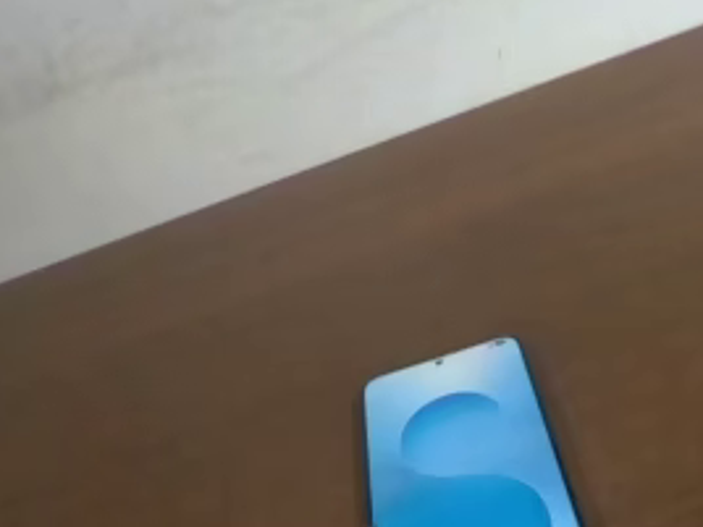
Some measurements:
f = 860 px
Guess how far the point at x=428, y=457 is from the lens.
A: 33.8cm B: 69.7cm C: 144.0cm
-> A
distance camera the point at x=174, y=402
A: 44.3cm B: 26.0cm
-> A
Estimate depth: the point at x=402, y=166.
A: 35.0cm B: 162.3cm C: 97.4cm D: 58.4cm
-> D
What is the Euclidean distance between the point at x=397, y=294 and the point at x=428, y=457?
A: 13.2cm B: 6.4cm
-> A
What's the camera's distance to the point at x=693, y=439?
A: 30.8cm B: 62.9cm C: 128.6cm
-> A
